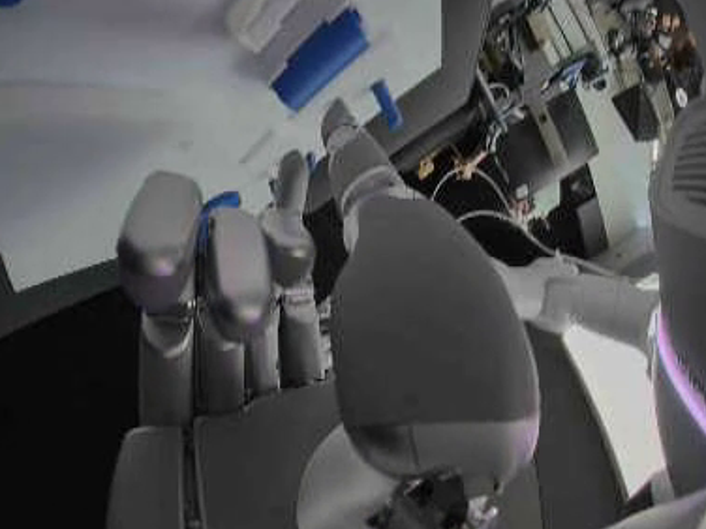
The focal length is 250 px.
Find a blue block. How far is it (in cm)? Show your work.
Location: (320, 60)
Edge pixels: (278, 97), (361, 21)
Apparent size = √((361 - 278)² + (97 - 21)²) = 113 px
Physical size ≈ 6.1 cm
Depth = focal length × physical size / apparent size = 250 × 6.1 / 113 = 13.5 cm
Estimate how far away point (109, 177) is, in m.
0.14
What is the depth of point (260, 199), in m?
0.40
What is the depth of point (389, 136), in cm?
50.2
